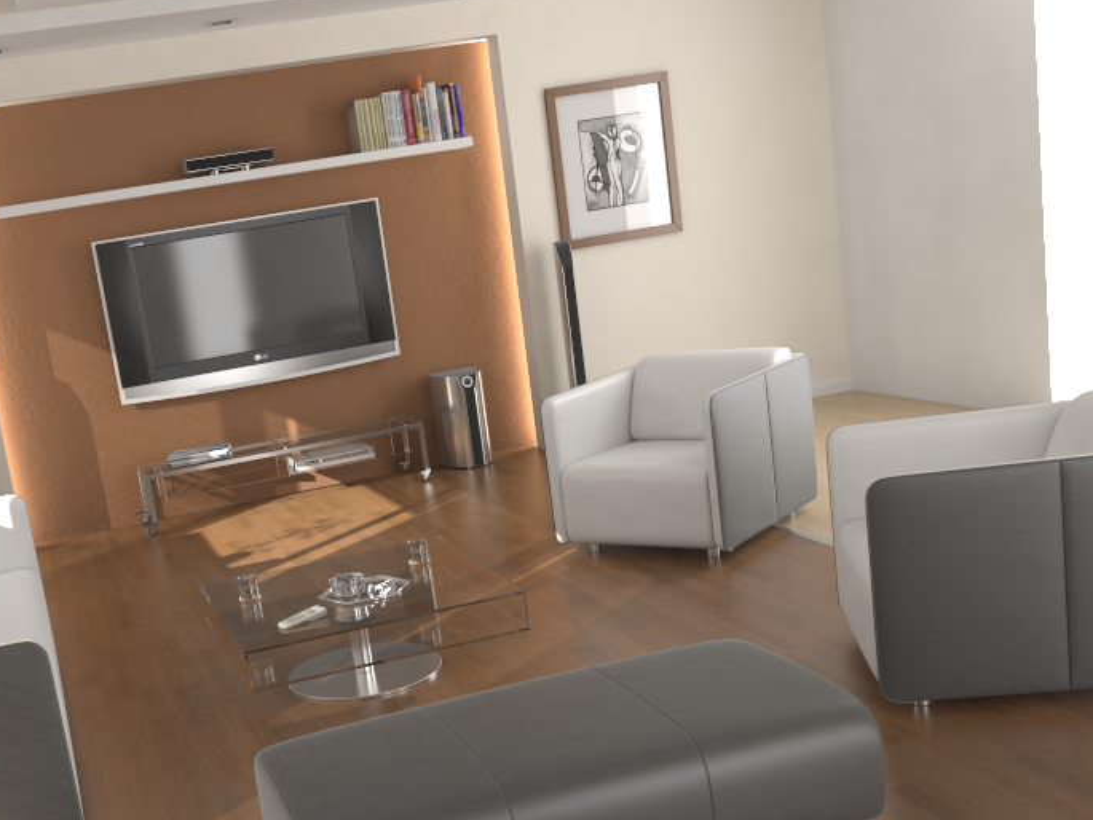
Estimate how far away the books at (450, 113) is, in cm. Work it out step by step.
Edge pixels: (444, 85), (454, 137)
Physical size ≈ 29.9 cm
Size in pixels = √((454 - 444)² + (137 - 85)²) = 53 px
Focal length ≈ 1420 px
Depth = focal length × physical size / size in pixels = 1420 × 29.9 / 53 = 801.1 cm
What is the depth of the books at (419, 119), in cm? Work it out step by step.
Edge pixels: (416, 91), (421, 142)
Physical size ≈ 28.7 cm
Size in pixels = √((421 - 416)² + (142 - 91)²) = 51 px
Depth = focal length × physical size / size in pixels = 1420 × 28.7 / 51 = 799.1 cm
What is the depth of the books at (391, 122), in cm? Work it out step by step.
Edge pixels: (389, 91), (396, 147)
Physical size ≈ 31.2 cm
Size in pixels = √((396 - 389)² + (147 - 91)²) = 56 px
Depth = focal length × physical size / size in pixels = 1420 × 31.2 / 56 = 791.1 cm
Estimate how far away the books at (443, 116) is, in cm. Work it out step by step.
Edge pixels: (442, 88), (445, 140)
Physical size ≈ 28.9 cm
Size in pixels = √((445 - 442)² + (140 - 88)²) = 52 px
Depth = focal length × physical size / size in pixels = 1420 × 28.9 / 52 = 789.2 cm
